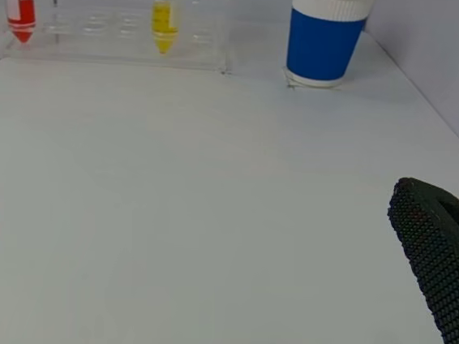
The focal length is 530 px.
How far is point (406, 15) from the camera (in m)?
0.561
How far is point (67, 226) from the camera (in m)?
0.329
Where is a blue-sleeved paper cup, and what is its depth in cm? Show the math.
Pixel: (332, 1)
Edge pixels: (290, 26), (359, 33)
Size in the image = sqrt((359 - 290)**2 + (33 - 26)**2) = 69 px
Actual size ~ 6.2 cm
Distance = focal length * actual size / size in the image = 530 * 6.2 / 69 = 47.6 cm
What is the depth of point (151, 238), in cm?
32.4
